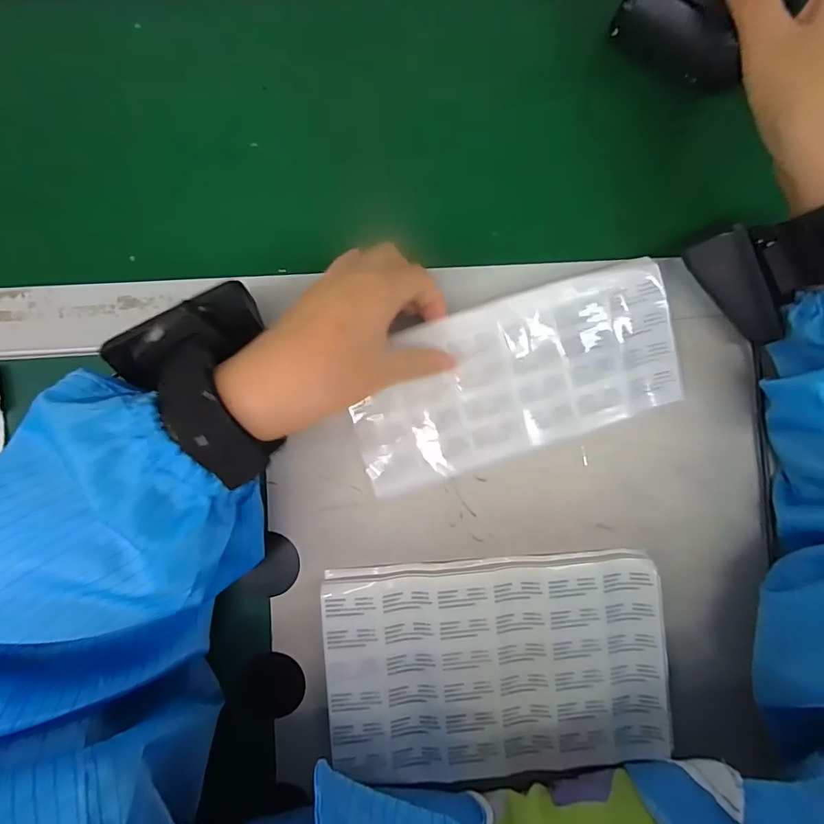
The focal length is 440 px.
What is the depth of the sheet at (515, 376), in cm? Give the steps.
Edges: (353, 429), (672, 324)
True span ≈ 19.7 cm
Span in pixels = √((672 − 353)² + (429 − 324)²) = 336 px
Distance = focal length × true span / span in pixels = 440 × 19.7 / 336 = 25.8 cm
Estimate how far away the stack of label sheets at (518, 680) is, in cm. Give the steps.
Edges: (325, 680), (666, 658)
True span ≈ 20.1 cm
Span in pixels = √((666 − 325)² + (680 − 658)²) = 342 px
Distance = focal length × true span / span in pixels = 440 × 20.1 / 342 = 25.9 cm
